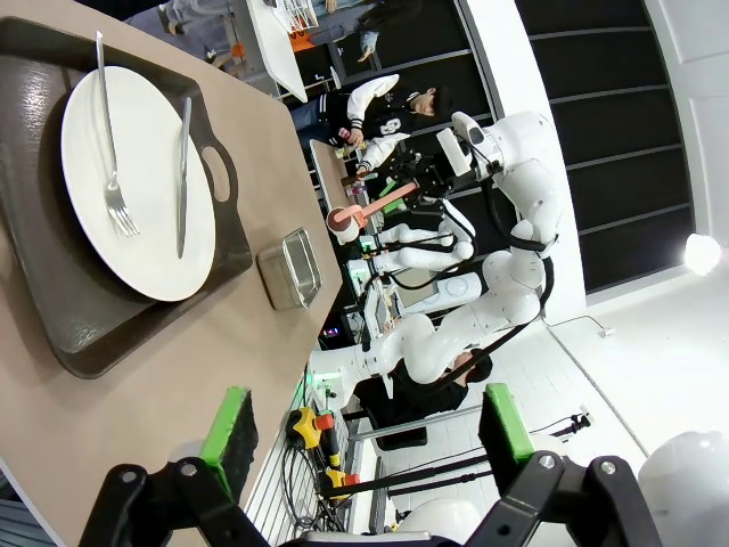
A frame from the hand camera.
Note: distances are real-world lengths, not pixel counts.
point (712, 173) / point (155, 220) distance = 18.1 feet
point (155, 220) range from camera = 1.3 feet
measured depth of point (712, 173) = 11.6 feet
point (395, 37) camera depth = 13.5 feet
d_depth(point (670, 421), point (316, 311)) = 4.8 feet
